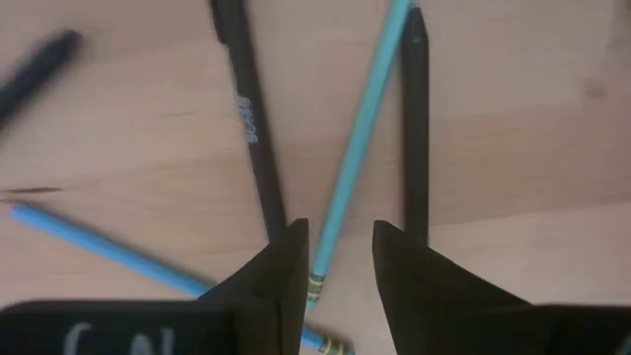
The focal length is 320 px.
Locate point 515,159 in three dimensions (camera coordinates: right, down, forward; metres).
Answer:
(0.087, -0.007, 0.137)

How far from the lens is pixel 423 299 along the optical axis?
6.5 centimetres

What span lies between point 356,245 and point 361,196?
2.4 cm

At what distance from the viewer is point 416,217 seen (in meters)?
0.140

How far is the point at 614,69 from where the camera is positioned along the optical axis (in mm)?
126

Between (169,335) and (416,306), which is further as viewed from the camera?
(416,306)

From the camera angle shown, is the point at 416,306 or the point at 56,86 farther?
the point at 56,86

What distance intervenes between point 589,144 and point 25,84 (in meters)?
0.239

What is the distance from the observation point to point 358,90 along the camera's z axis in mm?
132

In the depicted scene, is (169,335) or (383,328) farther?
(383,328)

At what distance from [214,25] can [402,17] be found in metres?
0.074

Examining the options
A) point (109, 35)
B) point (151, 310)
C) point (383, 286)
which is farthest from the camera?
point (109, 35)

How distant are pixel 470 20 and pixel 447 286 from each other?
10.9cm

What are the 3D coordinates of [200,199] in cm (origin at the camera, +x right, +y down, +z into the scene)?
(-5.2, 1.1, 14.9)

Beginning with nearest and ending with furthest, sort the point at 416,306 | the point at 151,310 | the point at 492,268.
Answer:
the point at 151,310, the point at 416,306, the point at 492,268

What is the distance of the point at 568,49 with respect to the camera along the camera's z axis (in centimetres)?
12.4

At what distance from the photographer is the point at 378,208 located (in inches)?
5.74

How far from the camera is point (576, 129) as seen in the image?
13.2 cm

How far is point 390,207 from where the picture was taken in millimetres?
146

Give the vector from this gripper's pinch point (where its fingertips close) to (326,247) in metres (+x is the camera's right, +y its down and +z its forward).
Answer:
(-0.004, 0.015, 0.039)

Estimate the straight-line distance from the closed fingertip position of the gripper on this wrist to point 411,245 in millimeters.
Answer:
34

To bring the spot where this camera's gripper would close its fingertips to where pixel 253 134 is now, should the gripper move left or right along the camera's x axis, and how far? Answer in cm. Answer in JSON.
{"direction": "left", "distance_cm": 3.5}

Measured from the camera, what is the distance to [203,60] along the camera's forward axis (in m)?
0.132

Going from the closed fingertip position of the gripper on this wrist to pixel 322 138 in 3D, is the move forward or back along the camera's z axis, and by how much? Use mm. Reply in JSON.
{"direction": "forward", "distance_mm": 29}

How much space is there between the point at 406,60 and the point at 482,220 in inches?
3.13

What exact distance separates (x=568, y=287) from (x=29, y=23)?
0.881 ft

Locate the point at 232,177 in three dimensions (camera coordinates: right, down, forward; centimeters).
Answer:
(-3.7, 0.1, 14.5)
